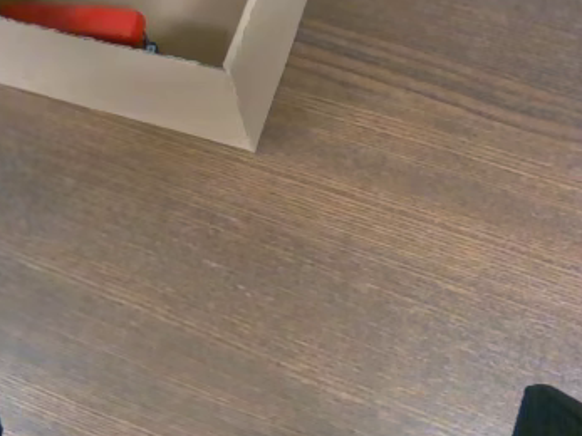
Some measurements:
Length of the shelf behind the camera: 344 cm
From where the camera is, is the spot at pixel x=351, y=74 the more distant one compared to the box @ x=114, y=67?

yes

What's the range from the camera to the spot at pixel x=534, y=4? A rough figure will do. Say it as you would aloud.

thirty-four centimetres

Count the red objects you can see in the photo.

One red object.

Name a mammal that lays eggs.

The platypus is a mammal that lays eggs.

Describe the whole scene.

A brown wood-grain surface fills most of the view. In the upper left is part of an open, light-coloured box with a red, rounded object inside, and dark gripper tips show at the bottom corners.

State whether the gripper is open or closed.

The gripper looks open, as its dark tips are far apart at the bottom corners of the view.

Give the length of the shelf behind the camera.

344 cm

